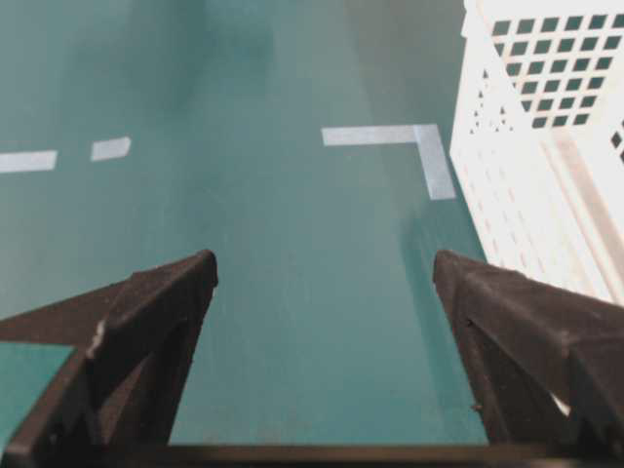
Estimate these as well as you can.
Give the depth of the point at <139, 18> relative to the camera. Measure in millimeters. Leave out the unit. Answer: 550
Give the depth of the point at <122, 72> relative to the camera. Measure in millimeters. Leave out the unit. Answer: 507
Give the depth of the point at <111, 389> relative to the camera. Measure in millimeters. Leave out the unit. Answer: 95
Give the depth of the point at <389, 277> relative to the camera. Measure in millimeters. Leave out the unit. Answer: 398
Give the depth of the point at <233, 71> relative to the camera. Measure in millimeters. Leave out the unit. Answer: 510
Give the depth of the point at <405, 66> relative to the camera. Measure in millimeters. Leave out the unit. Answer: 517
